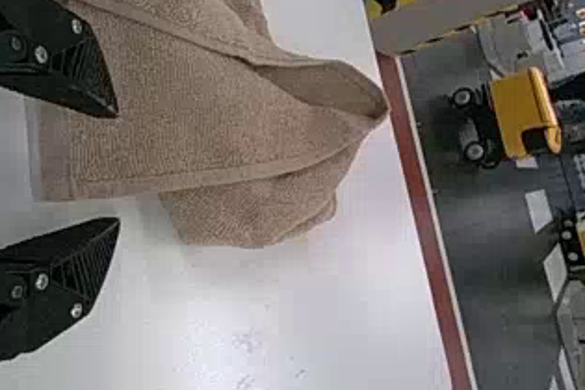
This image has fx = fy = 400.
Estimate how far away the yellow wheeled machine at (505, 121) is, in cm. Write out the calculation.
Actual size: about 71.3 cm
Opposite edges: (494, 81), (516, 158)
Apparent size = sqrt((516 - 494)^2 + (158 - 81)^2) = 80 px
Depth = focal length * actual size / apparent size = 400 * 71.3 / 80 = 356.5 cm
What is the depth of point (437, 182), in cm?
311.6
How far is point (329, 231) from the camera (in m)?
0.372
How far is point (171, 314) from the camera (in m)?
0.235
